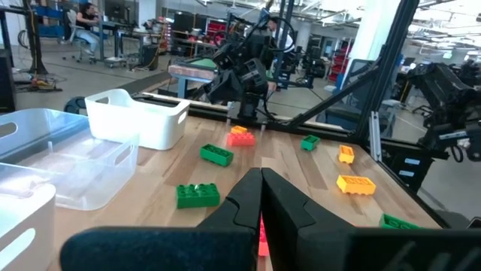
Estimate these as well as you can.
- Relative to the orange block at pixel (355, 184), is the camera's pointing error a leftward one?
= yes
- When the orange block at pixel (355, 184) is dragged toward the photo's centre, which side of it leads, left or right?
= left
